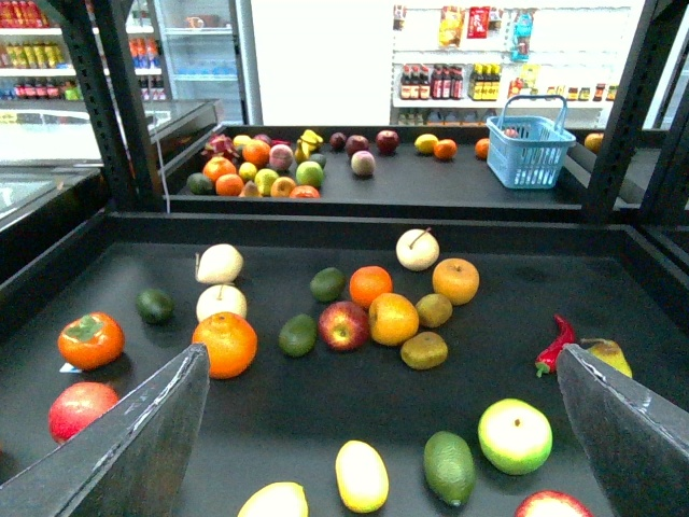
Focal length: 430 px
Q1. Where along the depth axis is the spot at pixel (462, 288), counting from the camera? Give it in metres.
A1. 0.782 metres

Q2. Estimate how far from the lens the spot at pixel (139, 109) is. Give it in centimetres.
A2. 97.3 centimetres

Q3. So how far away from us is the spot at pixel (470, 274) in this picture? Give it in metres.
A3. 0.796 metres

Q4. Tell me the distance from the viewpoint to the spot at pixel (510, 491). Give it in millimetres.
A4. 488 millimetres

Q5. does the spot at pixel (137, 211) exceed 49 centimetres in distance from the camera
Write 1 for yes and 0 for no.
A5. 1

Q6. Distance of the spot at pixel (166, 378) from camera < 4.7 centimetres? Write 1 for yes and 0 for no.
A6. 0

